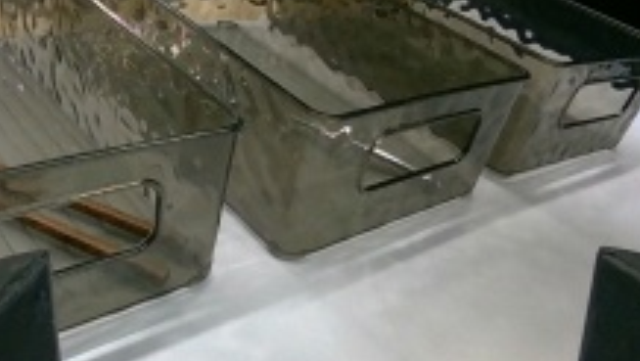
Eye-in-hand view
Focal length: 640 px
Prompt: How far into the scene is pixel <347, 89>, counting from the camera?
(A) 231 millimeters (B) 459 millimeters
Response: (B)

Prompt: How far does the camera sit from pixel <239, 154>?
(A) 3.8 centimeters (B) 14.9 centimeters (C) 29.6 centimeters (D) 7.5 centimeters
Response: (C)

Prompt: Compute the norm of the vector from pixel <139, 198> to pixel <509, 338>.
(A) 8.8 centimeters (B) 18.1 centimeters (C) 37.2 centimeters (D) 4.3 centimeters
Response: (B)

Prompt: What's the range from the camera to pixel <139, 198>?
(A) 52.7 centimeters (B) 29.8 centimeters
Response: (B)

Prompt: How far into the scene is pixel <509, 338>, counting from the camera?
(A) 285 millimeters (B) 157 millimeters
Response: (A)

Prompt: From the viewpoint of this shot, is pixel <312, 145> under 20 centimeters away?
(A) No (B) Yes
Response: (A)

